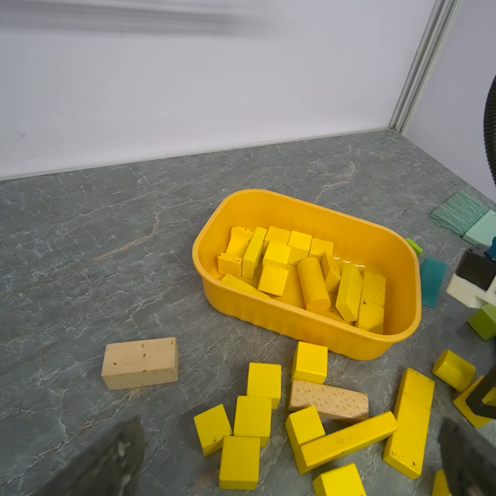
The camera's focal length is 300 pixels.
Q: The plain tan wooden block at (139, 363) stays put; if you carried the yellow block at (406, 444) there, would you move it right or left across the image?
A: Left.
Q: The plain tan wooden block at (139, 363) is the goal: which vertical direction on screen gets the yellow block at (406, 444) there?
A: Up.
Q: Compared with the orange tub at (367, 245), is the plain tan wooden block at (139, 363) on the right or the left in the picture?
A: Left.
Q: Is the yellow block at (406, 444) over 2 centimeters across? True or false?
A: True.
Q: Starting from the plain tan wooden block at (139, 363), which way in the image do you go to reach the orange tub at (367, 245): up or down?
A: Up.
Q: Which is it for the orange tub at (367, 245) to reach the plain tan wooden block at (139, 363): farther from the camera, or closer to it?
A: Closer.
